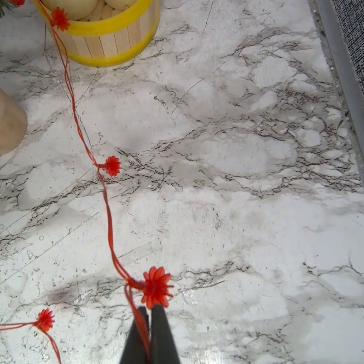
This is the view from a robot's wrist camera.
[request] What left-right and up-down translation of the end effector aligns it with the yellow-banded wooden basket at (109, 37), leaving depth alone? Reply in plain English.
[reply] Adjust 51 millimetres to the left and 112 millimetres up.
[request] The gripper should point straight at the bulb at (157, 285). How far must it move in each in-plane direction? Reply in plain English.
[reply] Needs 2 millimetres to the right and 14 millimetres up to point at the bulb at (157, 285).
[request] Compute the distance along the gripper's forward axis from the finger tips to the yellow-banded wooden basket at (109, 37). Reply in plain English.
[reply] Around 268 millimetres to go.
